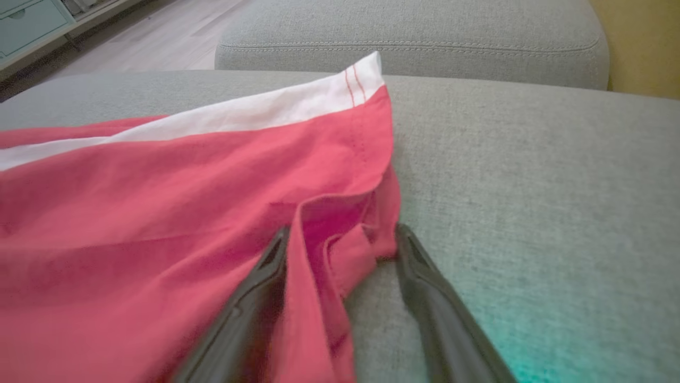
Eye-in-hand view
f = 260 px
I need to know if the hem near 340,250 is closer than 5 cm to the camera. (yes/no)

No.

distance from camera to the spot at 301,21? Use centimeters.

35.7 cm.

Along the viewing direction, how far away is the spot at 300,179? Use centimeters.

10.7 cm.

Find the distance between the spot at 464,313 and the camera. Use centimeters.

6.8 cm.

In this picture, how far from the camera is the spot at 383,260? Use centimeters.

9.6 cm.

